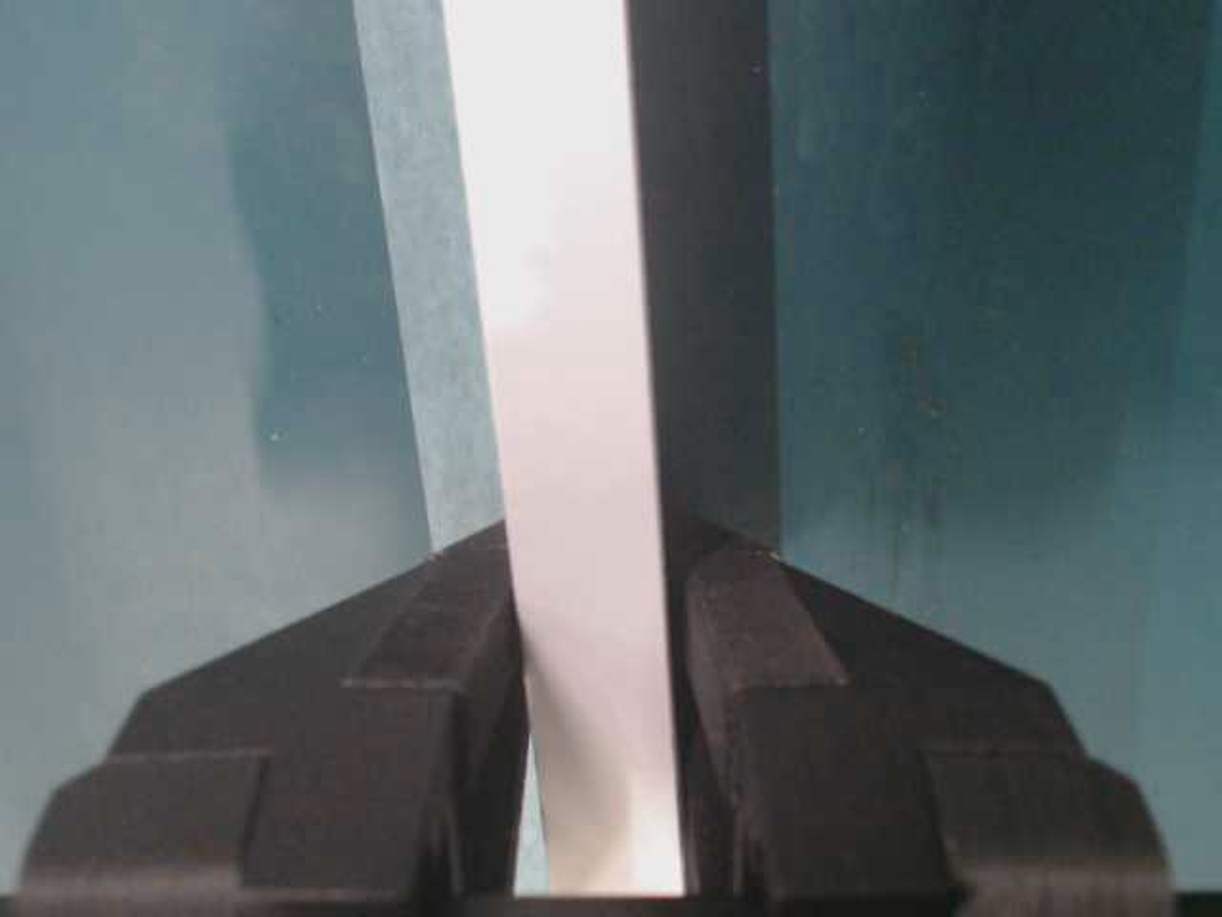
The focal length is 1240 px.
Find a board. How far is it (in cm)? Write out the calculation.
Position in the image: (566, 342)
Opposite edges: (497, 451), (656, 441)
Apparent size = sqrt((656 - 497)**2 + (451 - 441)**2) = 159 px
Actual size ~ 1.5 cm
Depth = focal length * actual size / apparent size = 1240 * 1.5 / 159 = 11.7 cm
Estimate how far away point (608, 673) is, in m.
0.123
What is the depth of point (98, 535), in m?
0.174
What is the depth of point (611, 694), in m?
0.124
